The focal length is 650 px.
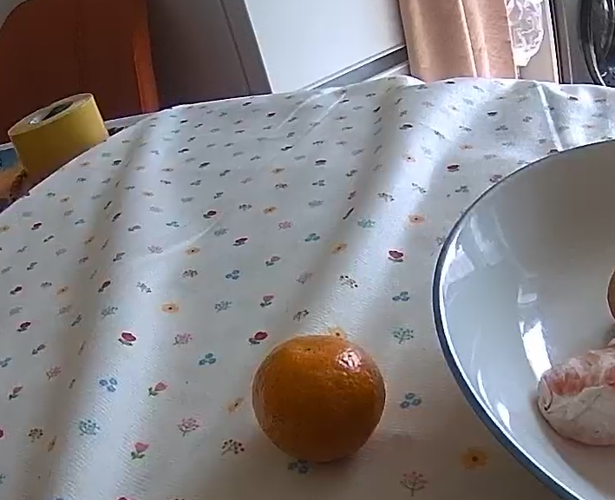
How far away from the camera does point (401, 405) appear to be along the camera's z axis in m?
0.199

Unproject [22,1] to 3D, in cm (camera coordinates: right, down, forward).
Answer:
(-57.8, -54.8, 119.8)

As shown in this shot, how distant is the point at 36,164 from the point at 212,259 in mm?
268

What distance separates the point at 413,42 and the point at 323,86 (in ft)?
0.719

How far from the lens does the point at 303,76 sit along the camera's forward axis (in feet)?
3.394

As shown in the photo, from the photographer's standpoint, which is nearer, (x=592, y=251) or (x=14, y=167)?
(x=592, y=251)

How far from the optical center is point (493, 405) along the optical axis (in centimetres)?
14.9

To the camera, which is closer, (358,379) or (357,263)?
(358,379)

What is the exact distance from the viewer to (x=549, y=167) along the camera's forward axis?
235 millimetres

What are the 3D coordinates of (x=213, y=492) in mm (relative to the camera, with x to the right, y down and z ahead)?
(-29, 73, 185)

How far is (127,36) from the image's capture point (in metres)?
1.005

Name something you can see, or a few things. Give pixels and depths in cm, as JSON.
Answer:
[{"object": "orange", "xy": [318, 396], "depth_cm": 17.5}, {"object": "yellow tape roll", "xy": [55, 135], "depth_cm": 49.2}, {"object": "white bowl", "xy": [505, 259], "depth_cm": 21.2}]

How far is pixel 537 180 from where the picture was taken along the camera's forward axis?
232 mm

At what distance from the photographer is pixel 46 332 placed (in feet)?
0.957

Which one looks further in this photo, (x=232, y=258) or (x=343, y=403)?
(x=232, y=258)

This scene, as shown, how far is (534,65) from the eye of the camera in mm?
1422

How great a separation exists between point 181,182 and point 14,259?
0.378 ft

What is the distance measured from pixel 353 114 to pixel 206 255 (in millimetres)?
183
